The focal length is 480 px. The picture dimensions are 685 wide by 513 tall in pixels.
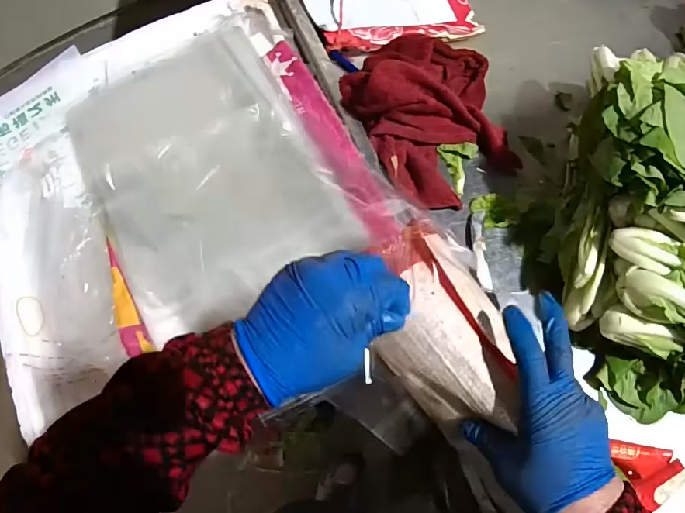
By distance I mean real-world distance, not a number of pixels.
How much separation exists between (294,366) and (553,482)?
183 mm

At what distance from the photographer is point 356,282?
289mm

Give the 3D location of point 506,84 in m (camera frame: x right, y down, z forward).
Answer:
(0.226, -0.255, 0.627)

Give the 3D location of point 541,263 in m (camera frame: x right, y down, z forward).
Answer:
(0.227, 0.003, 0.518)

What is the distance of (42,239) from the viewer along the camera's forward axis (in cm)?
52.4

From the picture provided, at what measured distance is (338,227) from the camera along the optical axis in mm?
493

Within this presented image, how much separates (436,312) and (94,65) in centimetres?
64.2

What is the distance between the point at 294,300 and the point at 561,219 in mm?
366

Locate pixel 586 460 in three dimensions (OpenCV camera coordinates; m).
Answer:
(0.159, 0.127, 0.259)

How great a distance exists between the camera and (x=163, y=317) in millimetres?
470

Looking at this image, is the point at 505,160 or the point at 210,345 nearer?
the point at 210,345

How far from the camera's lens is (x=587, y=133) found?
449mm

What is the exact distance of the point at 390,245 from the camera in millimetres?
364

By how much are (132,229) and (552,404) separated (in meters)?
0.466

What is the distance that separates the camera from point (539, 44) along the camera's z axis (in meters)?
0.647

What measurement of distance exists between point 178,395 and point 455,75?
1.706 ft

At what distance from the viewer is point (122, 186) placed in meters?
0.538

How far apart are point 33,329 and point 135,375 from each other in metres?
0.312

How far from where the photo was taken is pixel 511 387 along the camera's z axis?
311 millimetres
